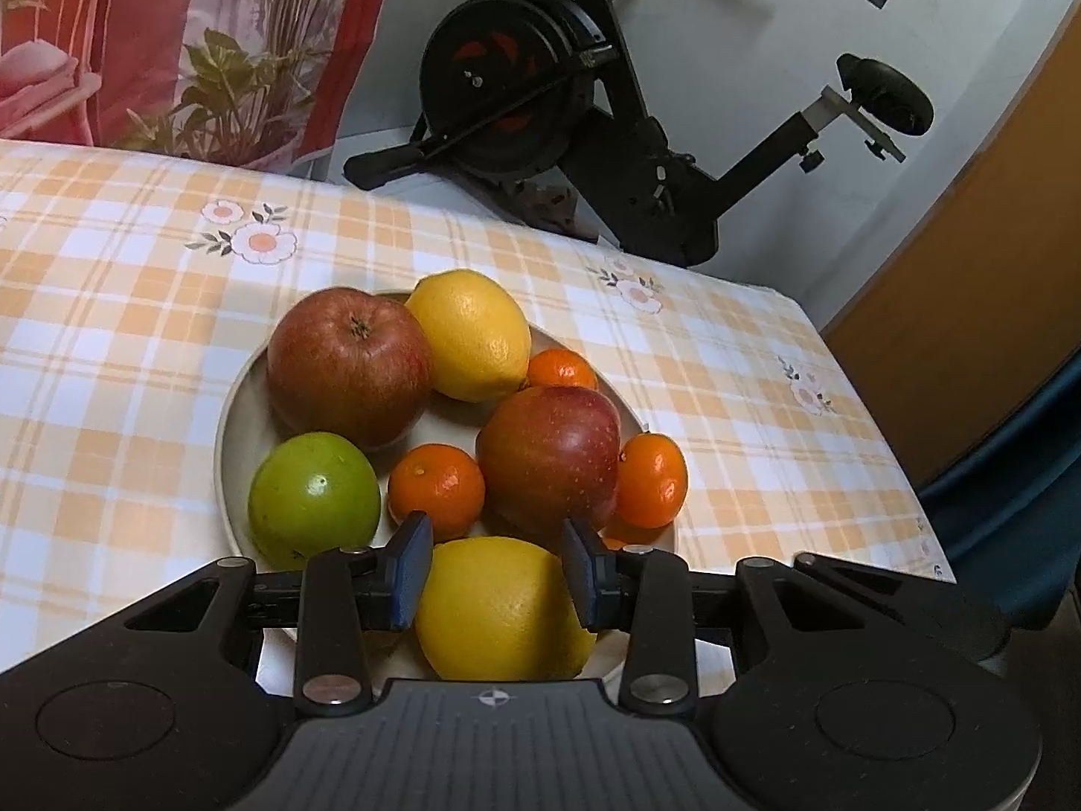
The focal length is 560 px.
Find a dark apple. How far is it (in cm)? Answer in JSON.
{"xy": [348, 355], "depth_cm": 18.8}
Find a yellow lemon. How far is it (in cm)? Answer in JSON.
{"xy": [476, 331], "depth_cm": 23.2}
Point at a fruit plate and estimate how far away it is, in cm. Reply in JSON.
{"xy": [248, 431], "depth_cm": 19.7}
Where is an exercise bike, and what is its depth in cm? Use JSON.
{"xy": [513, 69], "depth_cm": 109.8}
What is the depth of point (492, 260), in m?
0.36
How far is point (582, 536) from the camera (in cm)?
13.0
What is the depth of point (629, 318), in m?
0.38
